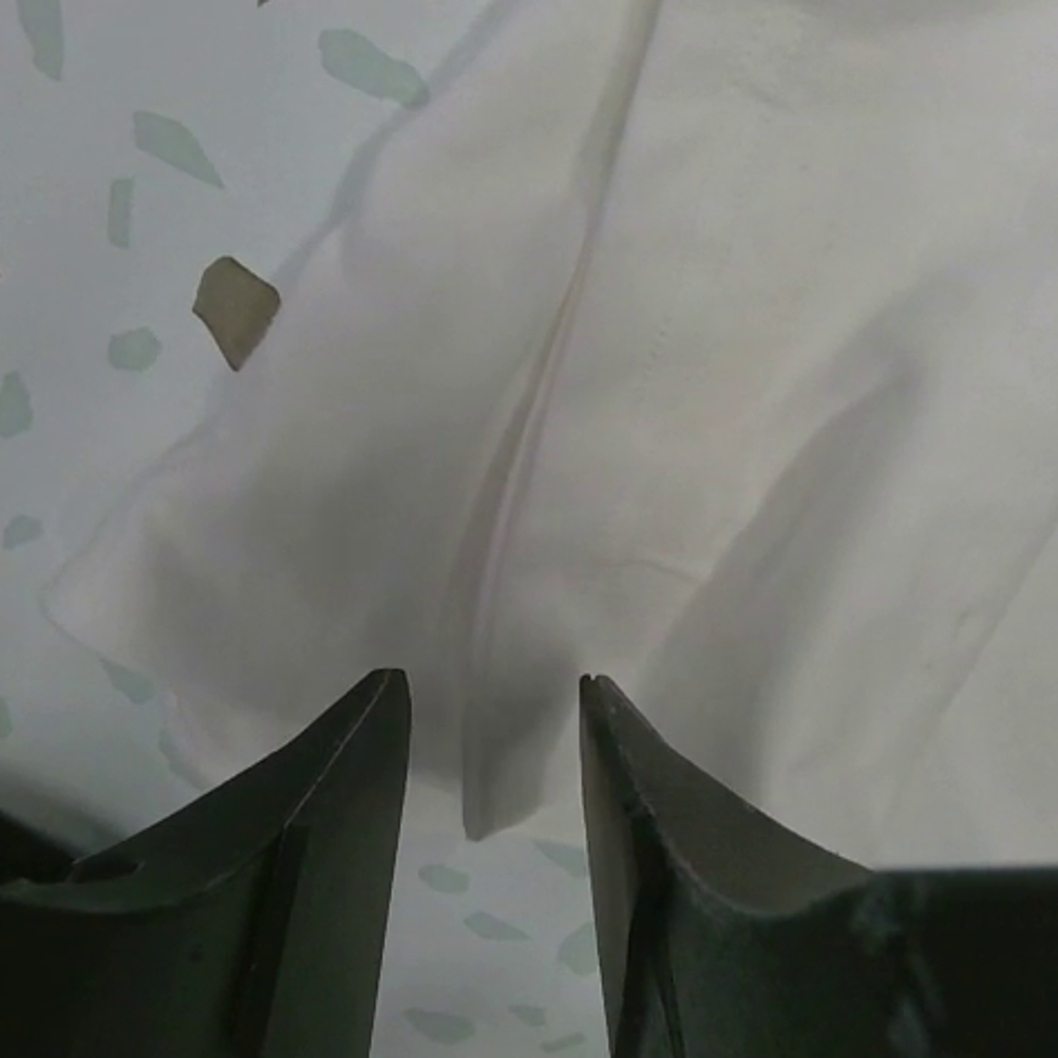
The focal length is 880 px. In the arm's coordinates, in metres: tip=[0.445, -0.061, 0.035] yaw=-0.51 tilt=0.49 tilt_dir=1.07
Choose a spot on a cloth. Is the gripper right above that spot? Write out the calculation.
Cloth: at (707, 359)
Spot straight below the gripper: (495, 647)
Offset right in the picture ~ 0.036 m
Offset up in the picture ~ 0.053 m
Picture right, in the arm's axes = (cos(yaw), sin(yaw)) = (cos(-0.51), sin(-0.51)) = (0.873, -0.488)
Picture up, in the arm's axes = (-sin(yaw), cos(yaw)) = (0.488, 0.873)
Move = offset right * picture right + offset up * picture up = 0.036 * (0.873, -0.488) + 0.053 * (0.488, 0.873) = (0.057, 0.029) m
New position = tip + move = (0.445, -0.061) + (0.057, 0.029) = (0.502, -0.032) m
Length of the move = sqrt(0.057**2 + 0.029**2) = 0.064 m
Lined up (within 0.02 m)? 0.064 >= 0.02, so no
